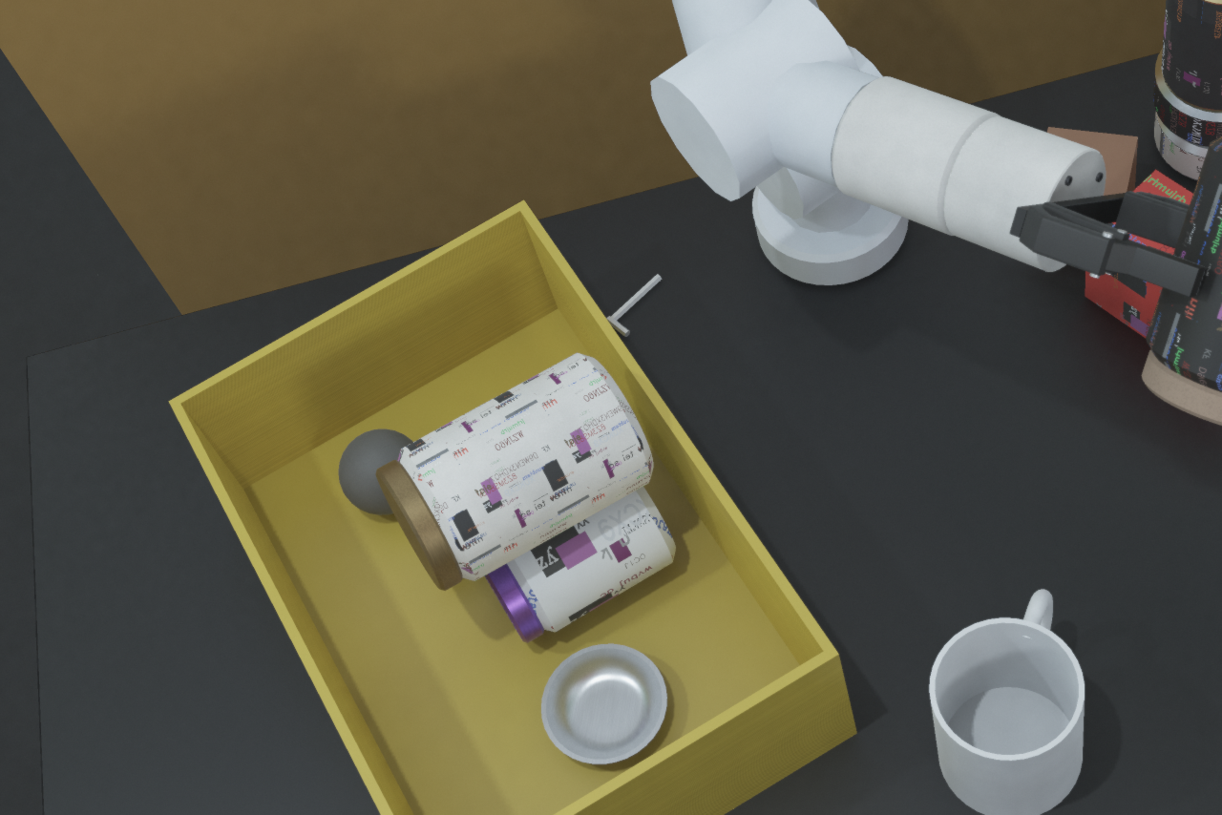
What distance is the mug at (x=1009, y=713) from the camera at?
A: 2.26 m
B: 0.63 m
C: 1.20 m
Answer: C
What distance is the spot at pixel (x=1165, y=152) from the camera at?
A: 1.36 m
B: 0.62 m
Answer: A
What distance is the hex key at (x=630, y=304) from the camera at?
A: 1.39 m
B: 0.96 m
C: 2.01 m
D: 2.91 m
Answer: A
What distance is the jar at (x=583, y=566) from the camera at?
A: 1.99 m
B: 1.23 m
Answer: B
